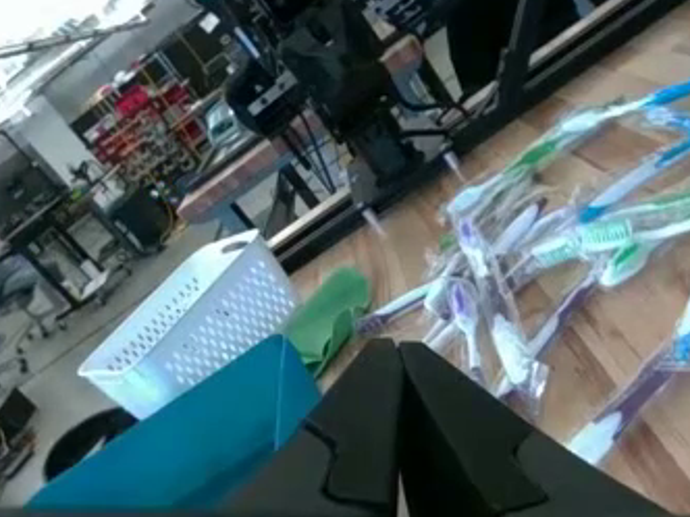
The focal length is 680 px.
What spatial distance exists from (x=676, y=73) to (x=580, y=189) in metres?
0.23

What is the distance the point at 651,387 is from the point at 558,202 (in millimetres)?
228

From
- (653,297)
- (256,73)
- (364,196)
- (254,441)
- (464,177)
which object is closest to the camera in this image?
(653,297)

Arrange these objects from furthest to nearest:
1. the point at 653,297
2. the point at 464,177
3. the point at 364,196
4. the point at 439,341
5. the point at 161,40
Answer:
the point at 161,40 → the point at 364,196 → the point at 464,177 → the point at 439,341 → the point at 653,297

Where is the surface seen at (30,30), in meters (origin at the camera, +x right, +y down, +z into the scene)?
(-2.093, -1.521, 4.462)

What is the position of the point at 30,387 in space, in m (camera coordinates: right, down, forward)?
(-2.310, 0.948, 4.907)

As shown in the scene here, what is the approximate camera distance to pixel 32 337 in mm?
4910

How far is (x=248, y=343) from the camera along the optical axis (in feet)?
2.10

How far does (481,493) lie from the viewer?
6.4cm

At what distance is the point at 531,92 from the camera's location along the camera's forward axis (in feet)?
2.44

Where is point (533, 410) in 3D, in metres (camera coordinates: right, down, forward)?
(0.100, 0.081, 0.355)

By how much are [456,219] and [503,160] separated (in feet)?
0.58

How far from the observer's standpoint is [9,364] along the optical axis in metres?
4.76

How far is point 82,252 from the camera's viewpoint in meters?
4.88

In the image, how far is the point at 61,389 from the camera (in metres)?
4.56

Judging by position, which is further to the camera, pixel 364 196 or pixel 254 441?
pixel 364 196

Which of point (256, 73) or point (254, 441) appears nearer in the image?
point (254, 441)

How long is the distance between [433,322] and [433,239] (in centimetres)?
13.9

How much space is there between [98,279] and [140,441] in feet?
15.52

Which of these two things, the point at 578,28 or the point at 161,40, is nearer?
the point at 578,28

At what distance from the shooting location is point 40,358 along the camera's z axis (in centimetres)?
515.1

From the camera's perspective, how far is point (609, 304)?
38.6cm

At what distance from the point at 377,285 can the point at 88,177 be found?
4623 millimetres
